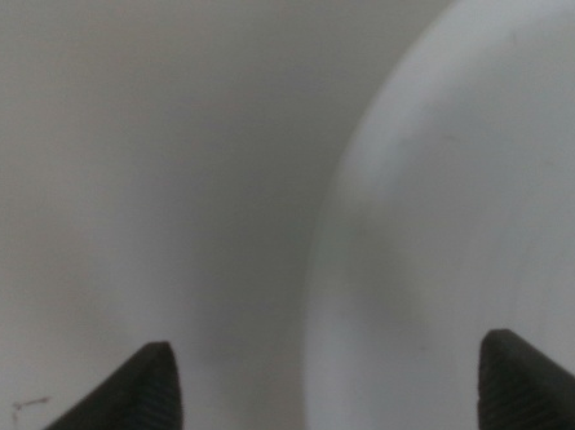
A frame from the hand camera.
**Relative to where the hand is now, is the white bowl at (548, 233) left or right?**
right

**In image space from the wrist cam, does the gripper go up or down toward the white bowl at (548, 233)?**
up

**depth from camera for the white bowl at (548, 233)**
14.1 cm

